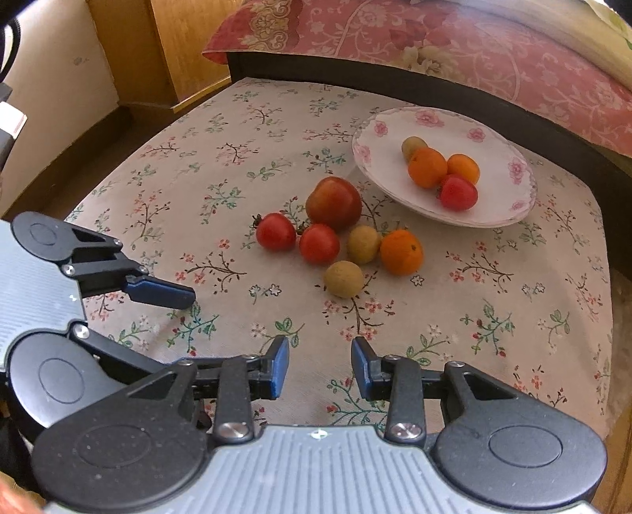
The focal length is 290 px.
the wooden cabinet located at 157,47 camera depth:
53.3 cm
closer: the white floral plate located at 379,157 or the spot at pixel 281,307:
the spot at pixel 281,307
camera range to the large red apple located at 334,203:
21.5 cm
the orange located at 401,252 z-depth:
19.7 cm
